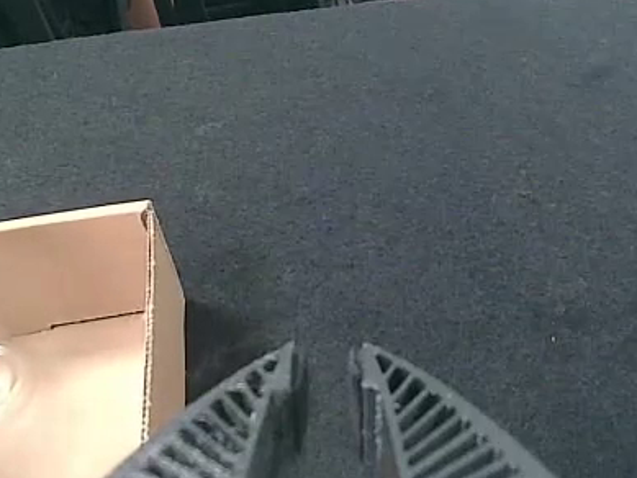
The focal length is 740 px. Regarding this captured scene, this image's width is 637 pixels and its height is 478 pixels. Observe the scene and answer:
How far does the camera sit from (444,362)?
0.808 feet

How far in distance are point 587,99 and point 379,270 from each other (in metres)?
0.131

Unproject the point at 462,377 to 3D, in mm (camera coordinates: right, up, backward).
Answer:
(47, -46, -242)

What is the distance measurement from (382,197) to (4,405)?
157 millimetres

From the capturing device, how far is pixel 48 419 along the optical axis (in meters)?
0.257

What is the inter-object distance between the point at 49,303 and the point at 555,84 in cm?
23.2

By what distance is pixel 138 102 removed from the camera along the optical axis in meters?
0.369

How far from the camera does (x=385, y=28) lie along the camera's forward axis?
1.252 ft

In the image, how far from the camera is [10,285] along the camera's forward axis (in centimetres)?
26.8

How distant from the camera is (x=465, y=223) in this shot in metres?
0.285

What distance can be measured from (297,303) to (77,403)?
0.081 meters

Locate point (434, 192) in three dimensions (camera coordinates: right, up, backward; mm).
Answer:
(47, 19, -299)

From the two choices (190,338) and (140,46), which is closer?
(190,338)

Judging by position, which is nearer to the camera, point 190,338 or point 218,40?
point 190,338

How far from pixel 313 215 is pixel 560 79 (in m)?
0.135

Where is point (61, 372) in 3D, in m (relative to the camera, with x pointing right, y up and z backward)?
(-0.090, -0.047, -0.269)

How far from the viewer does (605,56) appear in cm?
34.1

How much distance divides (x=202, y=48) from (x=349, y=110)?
0.099m

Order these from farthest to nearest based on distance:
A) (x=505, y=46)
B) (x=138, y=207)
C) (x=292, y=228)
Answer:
(x=505, y=46)
(x=292, y=228)
(x=138, y=207)

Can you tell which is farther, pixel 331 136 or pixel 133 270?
pixel 331 136

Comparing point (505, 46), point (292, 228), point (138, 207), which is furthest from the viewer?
point (505, 46)

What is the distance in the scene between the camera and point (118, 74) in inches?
15.27

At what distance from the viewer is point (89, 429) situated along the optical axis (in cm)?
25.2
